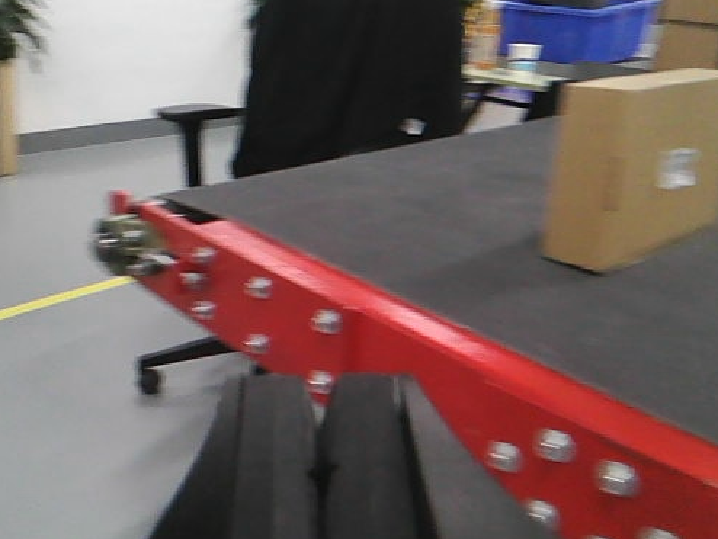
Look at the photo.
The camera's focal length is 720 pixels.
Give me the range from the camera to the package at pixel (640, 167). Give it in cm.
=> 57.1 cm
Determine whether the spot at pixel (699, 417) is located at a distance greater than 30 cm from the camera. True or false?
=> true
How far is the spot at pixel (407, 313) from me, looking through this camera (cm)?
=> 50.6 cm
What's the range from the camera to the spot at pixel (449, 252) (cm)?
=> 62.8 cm
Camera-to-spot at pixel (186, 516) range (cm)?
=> 8.2 cm
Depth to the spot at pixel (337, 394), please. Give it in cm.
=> 10.7 cm
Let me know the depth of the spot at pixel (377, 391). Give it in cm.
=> 10.8 cm
